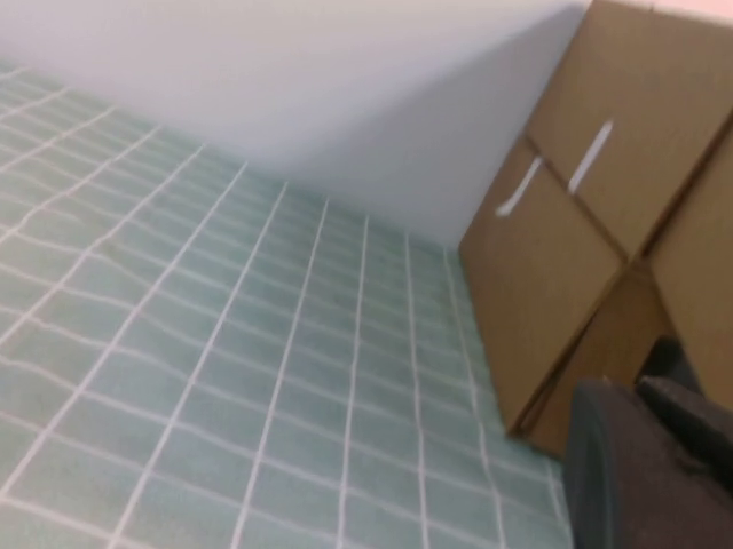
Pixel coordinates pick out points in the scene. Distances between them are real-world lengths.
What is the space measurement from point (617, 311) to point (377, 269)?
0.244 m

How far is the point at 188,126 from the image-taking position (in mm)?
676

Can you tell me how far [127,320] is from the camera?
0.387 metres

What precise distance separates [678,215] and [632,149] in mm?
71

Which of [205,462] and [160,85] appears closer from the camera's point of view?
[205,462]

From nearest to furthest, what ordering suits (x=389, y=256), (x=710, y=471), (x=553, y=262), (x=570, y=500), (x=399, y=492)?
1. (x=710, y=471)
2. (x=570, y=500)
3. (x=399, y=492)
4. (x=553, y=262)
5. (x=389, y=256)

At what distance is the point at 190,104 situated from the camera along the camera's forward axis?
667mm

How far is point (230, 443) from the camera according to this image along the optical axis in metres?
0.337

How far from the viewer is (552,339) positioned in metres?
0.437

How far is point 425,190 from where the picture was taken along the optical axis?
691 millimetres

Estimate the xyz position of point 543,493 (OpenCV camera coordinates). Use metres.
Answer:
(0.109, 0.125, 0.414)

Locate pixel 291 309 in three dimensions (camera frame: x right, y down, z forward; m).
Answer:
(-0.047, 0.017, 0.476)

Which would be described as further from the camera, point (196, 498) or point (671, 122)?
point (671, 122)

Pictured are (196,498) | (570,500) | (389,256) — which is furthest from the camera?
(389,256)

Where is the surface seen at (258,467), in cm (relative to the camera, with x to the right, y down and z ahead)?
(-4.8, 8.7, 33.1)

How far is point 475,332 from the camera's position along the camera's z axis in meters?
0.575

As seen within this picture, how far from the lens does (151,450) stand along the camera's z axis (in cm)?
31.2

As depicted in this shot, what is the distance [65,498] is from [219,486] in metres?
0.065

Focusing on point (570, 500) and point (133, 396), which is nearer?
point (570, 500)

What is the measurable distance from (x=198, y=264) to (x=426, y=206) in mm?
292

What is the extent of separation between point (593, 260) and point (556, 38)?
28.9 centimetres

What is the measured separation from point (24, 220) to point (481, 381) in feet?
1.062

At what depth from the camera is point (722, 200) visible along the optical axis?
35.5cm
